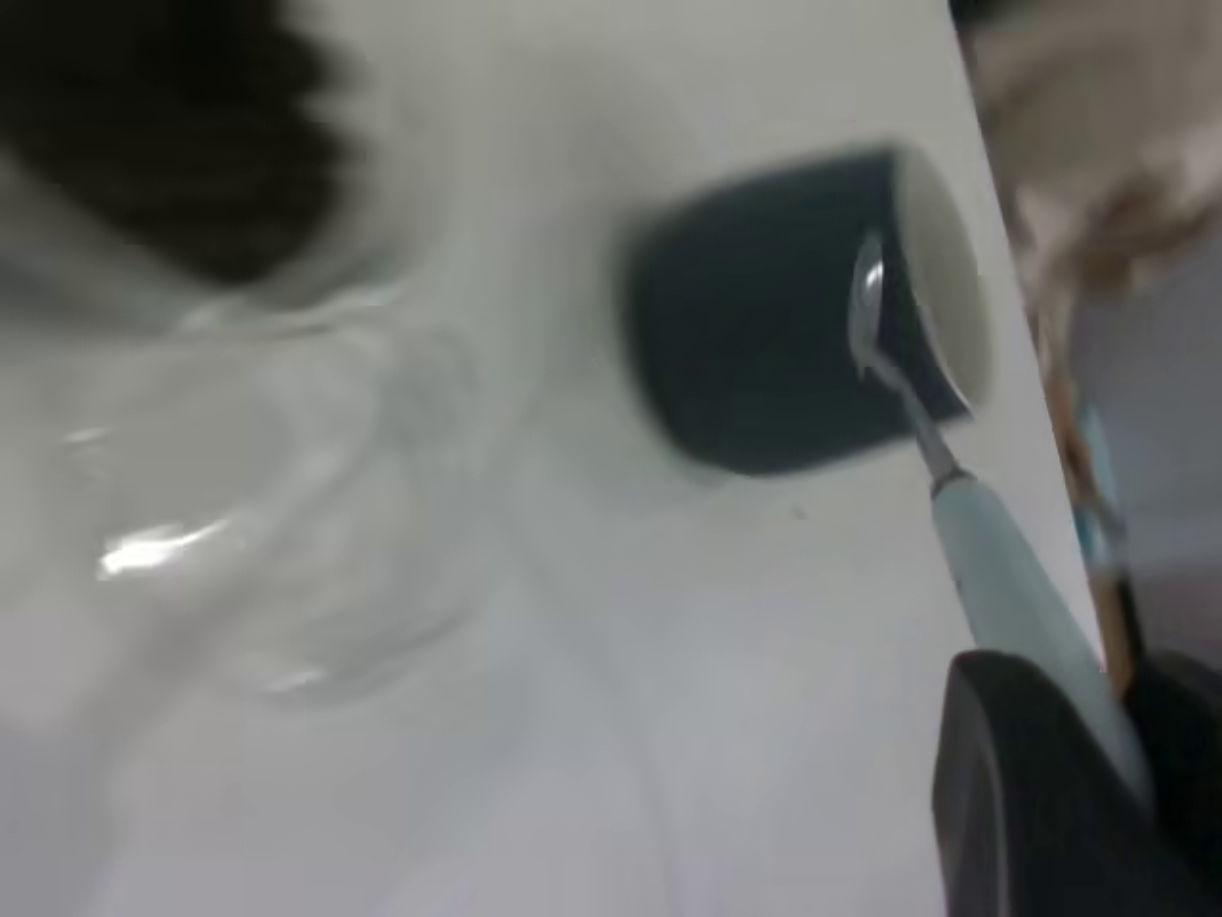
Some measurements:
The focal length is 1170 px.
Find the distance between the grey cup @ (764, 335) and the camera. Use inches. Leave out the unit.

13.0

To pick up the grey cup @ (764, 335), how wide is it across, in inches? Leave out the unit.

4.4

